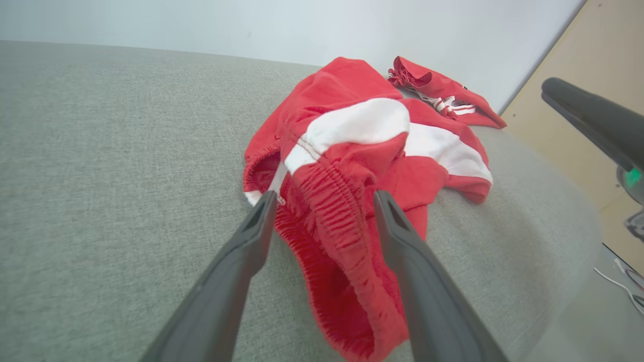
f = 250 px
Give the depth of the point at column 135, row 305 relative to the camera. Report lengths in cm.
Approximately 11.2 cm

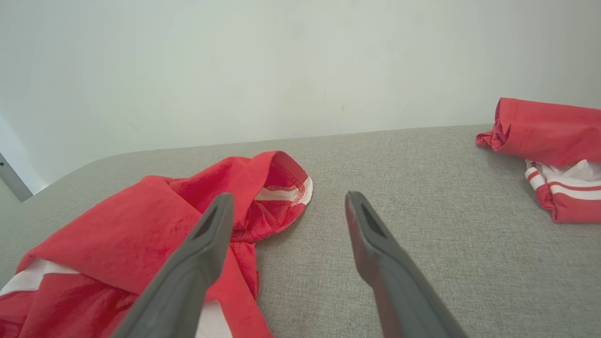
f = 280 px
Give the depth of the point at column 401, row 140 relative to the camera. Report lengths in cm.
Approximately 39.3 cm

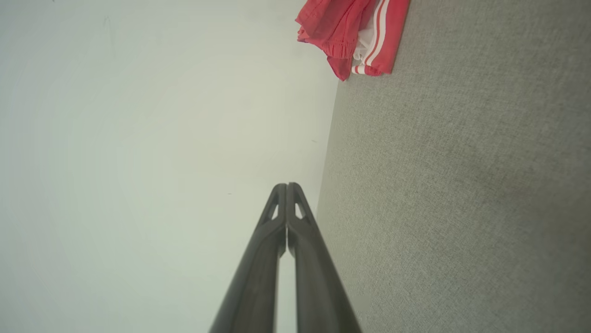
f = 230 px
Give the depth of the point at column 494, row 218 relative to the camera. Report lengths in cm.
Approximately 13.8 cm

